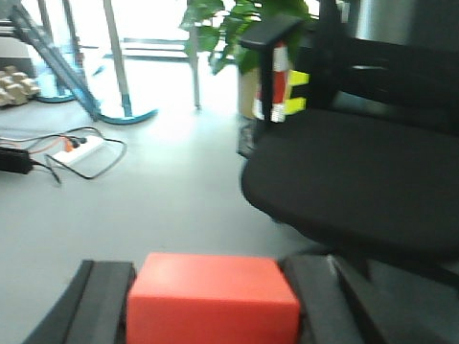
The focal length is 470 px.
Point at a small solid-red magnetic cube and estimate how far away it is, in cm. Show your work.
Pixel: (212, 320)
Edges: (126, 329), (297, 329)
Apparent span = 297 − 126 = 171 px
Real span ≈ 3.2 cm
Depth = focal length × real span ÷ apparent span = 470 × 3.2 ÷ 171 = 8.8 cm
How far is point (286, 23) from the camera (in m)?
1.097
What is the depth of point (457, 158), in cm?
103.5
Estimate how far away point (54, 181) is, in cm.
179.0
